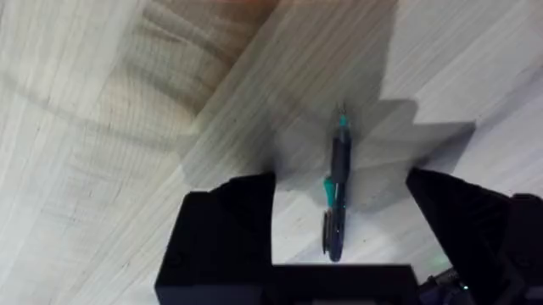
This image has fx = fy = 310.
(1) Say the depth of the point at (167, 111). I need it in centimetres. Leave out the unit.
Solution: 16.5
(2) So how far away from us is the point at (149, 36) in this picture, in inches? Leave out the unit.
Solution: 5.5
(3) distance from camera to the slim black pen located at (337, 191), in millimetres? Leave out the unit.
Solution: 209
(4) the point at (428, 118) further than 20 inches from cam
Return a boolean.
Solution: False
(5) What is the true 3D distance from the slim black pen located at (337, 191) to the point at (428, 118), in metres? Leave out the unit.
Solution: 0.072
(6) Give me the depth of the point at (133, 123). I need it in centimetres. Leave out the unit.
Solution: 16.8
